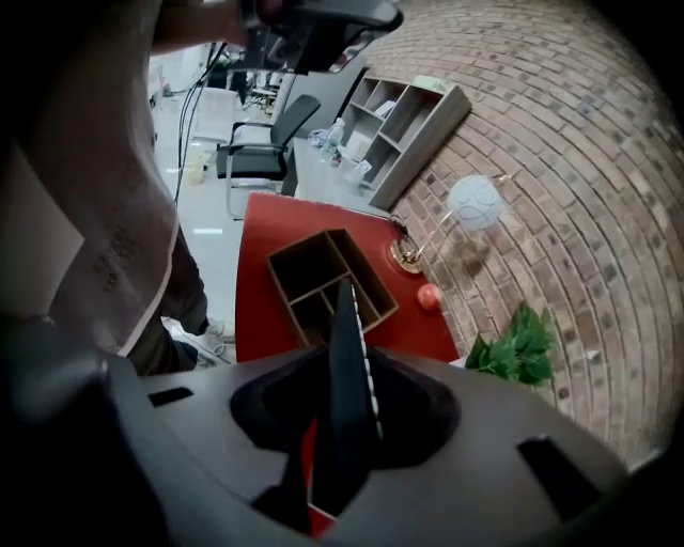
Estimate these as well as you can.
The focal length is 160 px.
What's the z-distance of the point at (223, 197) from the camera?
about 1300 mm

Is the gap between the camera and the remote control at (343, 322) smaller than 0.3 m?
yes

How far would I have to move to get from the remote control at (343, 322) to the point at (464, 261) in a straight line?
about 571 mm

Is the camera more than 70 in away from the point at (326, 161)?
no

